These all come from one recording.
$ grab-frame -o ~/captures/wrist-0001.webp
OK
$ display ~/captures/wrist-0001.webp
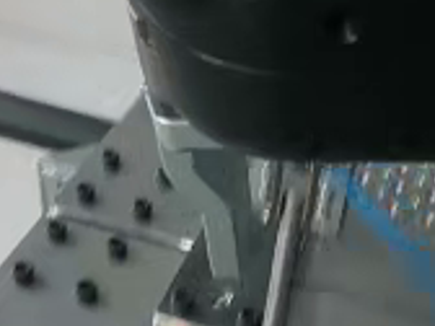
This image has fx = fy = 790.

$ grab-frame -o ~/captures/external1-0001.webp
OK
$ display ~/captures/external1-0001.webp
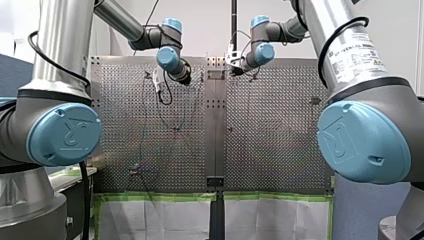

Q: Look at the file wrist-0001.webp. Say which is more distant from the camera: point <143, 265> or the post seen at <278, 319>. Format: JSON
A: {"answer": "point <143, 265>"}
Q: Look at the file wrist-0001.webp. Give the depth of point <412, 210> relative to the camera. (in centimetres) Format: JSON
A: {"answer_cm": 41.7}
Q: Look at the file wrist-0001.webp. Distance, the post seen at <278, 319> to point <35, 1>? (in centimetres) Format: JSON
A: {"answer_cm": 167.0}
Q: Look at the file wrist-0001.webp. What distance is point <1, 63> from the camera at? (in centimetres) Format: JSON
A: {"answer_cm": 179.6}
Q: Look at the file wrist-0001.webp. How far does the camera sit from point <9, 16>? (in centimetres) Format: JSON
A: {"answer_cm": 188.3}
